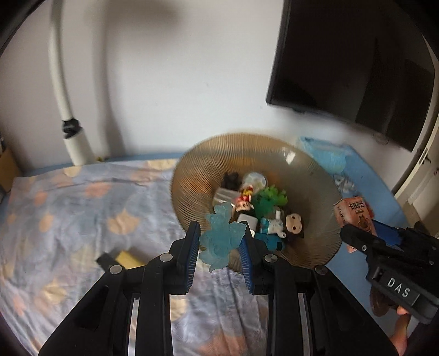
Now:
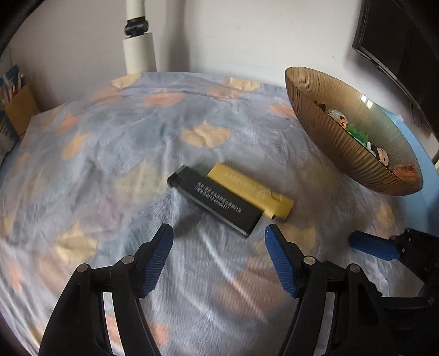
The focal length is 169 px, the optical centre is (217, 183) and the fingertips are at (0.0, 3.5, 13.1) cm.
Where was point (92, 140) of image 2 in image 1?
[56, 223]
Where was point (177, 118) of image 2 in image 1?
[104, 209]
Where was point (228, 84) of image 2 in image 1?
[147, 167]
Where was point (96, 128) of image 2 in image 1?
[58, 213]
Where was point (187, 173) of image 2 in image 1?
[105, 257]
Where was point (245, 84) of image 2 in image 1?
[162, 163]
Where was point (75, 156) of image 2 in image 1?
[48, 232]
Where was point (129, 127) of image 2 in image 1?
[76, 216]
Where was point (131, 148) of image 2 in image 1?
[78, 233]
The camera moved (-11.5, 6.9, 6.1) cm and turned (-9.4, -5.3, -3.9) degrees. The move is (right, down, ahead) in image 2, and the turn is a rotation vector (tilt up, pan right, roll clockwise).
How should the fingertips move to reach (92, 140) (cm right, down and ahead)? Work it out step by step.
Same point in image 1: (56, 223)
Lens distortion: too large to triangulate
Estimated depth ≈ 15.7 cm
Right of the camera ≈ -15.0 cm
Down from the camera ≈ -5.1 cm
Offset = (right, down, depth) - fingertips = (-15.0, -5.1, 15.7) - (0.0, 3.5, 13.1) = (-15.0, -8.6, 2.6) cm
Between the fingers? no
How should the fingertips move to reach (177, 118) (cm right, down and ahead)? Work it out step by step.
Same point in image 1: (104, 209)
Lens distortion: too large to triangulate
Estimated depth ≈ 18.8 cm
Right of the camera ≈ -4.8 cm
Down from the camera ≈ -7.8 cm
Offset = (right, down, depth) - fingertips = (-4.8, -7.8, 18.8) - (0.0, 3.5, 13.1) = (-4.8, -11.3, 5.7) cm
Between the fingers? no
